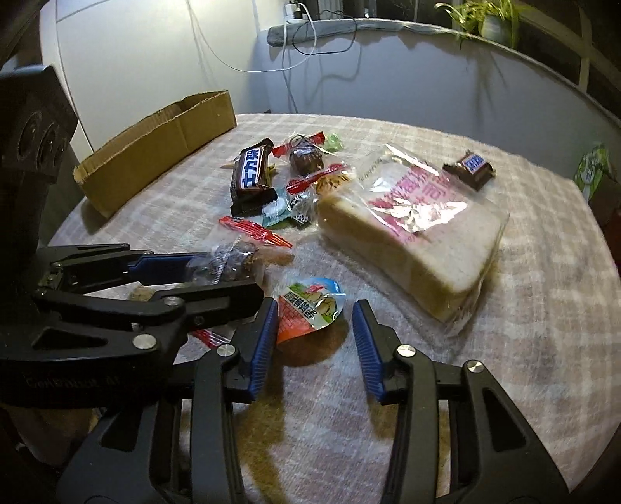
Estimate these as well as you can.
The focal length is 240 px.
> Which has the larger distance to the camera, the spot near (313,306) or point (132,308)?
the spot near (313,306)
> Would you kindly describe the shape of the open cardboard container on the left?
Long and rectangular
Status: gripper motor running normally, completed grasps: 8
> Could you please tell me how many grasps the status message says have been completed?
The status message says that 8 grasps have been completed.
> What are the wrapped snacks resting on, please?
A table with a checked cloth
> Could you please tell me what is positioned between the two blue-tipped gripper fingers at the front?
A small, colourful wrapped item
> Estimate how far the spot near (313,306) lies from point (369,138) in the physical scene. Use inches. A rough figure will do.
9 in
